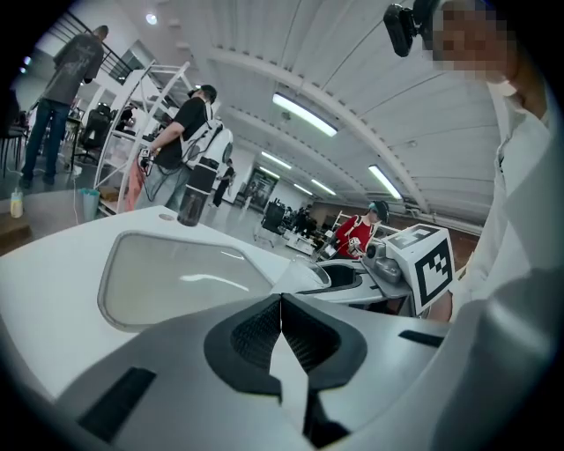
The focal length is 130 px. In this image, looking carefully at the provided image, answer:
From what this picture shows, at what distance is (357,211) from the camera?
14.458ft

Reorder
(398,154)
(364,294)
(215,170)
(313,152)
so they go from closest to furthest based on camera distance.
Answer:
(364,294)
(215,170)
(398,154)
(313,152)

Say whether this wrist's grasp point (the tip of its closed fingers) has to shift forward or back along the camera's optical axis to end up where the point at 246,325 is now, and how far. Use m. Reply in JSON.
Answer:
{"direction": "back", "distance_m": 0.046}

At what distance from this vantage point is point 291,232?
12.822ft

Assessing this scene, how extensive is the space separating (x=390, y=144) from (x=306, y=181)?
3021mm

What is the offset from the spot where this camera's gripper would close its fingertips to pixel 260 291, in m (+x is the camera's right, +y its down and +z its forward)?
(-0.061, 0.108, 0.201)

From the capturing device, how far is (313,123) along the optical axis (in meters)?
1.926

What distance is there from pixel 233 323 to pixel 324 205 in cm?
515.3

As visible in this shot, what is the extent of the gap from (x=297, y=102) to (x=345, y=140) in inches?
54.24

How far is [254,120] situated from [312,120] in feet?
6.951

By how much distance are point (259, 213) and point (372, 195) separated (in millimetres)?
3875

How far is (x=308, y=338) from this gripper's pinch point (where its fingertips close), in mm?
45

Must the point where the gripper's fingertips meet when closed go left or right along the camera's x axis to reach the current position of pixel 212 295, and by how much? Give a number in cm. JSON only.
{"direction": "left", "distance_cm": 14.2}

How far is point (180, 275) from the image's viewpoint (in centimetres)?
22.4

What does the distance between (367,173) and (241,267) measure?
4.118 meters

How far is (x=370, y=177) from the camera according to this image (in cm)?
326.6

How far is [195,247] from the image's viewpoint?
1.121 feet

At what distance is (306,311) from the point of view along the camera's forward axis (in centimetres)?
7.5

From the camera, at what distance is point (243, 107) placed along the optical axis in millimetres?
2747

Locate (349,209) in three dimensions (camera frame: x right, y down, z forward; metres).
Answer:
(2.481, -0.629, 4.563)

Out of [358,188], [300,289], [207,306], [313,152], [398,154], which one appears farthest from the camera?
[358,188]

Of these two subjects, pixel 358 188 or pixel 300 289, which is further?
pixel 358 188

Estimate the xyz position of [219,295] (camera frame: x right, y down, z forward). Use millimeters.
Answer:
(-124, 139, 236)

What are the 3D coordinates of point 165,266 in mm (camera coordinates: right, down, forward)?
(-240, 83, 218)

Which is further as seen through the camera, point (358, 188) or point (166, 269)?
point (358, 188)

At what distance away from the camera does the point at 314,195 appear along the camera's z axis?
4770 mm

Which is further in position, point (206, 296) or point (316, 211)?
point (316, 211)
